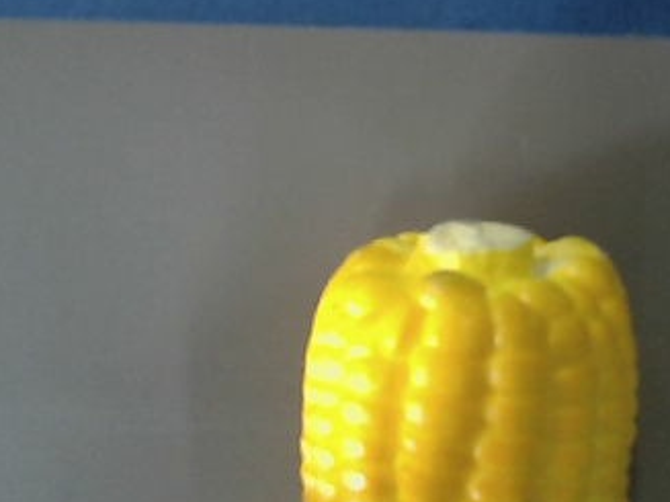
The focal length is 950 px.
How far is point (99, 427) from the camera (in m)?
0.17
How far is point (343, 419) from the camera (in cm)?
12.7
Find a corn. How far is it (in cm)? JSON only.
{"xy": [472, 406], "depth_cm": 12.0}
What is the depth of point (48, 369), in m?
0.17
